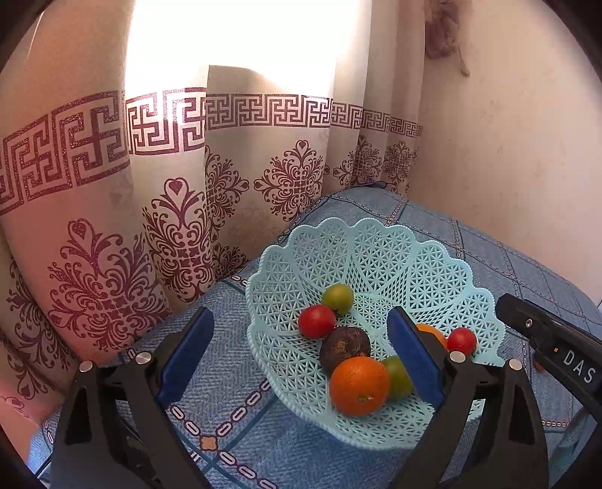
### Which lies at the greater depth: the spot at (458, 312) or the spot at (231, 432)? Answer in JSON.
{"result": "spot at (458, 312)"}

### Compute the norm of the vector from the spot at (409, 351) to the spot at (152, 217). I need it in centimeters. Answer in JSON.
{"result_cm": 20.9}

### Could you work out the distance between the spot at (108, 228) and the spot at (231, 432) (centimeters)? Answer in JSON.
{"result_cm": 15.4}

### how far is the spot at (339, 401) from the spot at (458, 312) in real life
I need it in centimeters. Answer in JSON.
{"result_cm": 15.3}

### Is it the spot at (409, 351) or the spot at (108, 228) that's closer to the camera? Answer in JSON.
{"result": "spot at (409, 351)"}

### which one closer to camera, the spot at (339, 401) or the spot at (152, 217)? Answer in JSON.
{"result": "spot at (339, 401)"}

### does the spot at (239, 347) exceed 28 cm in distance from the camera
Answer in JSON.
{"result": false}

